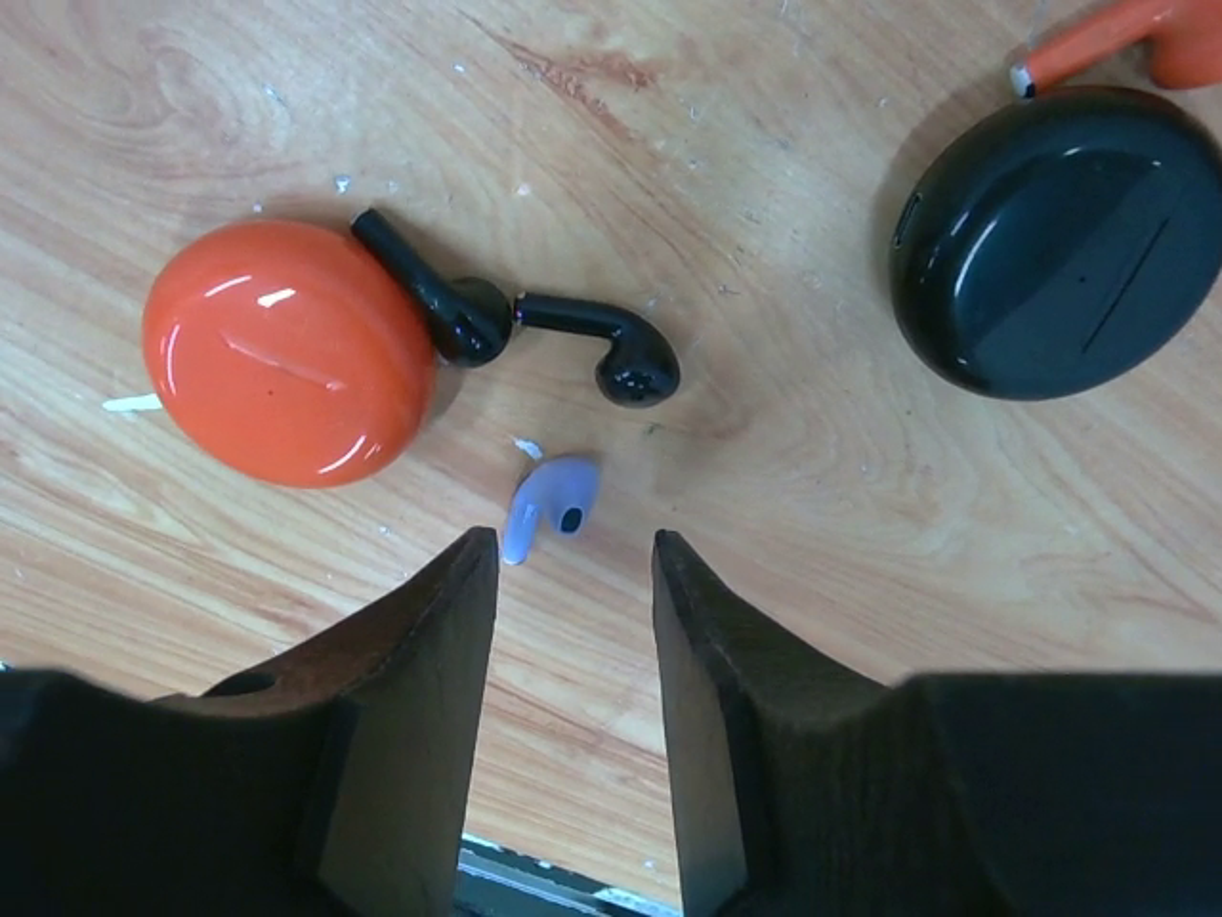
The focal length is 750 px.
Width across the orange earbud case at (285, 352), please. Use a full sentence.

The real width of the orange earbud case at (285, 352) is roughly 4.7 cm.

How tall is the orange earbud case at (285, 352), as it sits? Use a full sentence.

As it sits, the orange earbud case at (285, 352) is 2.1 cm tall.

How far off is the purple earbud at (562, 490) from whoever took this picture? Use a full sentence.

The distance from the camera to the purple earbud at (562, 490) comes out to 15.6 cm.

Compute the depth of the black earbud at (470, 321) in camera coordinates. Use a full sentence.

The distance between the lens and the black earbud at (470, 321) is 12.6 cm.

